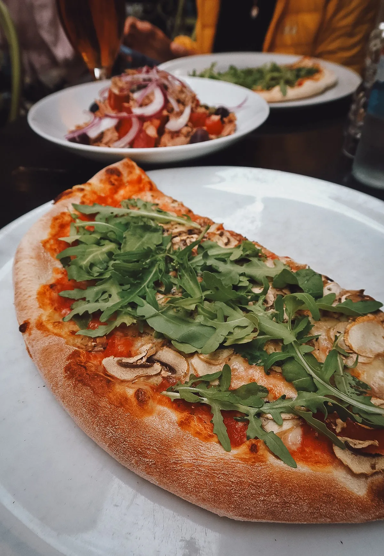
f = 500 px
the pizza located at column 279, row 78 depth (mm)	649
range the white ceramic plate located at column 84, row 95 to the red onion slice located at column 84, row 128 (mm)	87
range the sliced mushroom located at column 129, row 370 to the pizza located at column 279, row 78 (mm)	504
camera proximity the red onion slice located at column 84, row 128 vs the sliced mushroom located at column 129, row 370	sliced mushroom
3D dist the surface at column 206, row 190 to the surface at column 340, row 160 (mm)	159
closest between the white ceramic plate located at column 84, row 95 and the surface at column 130, row 300	surface at column 130, row 300
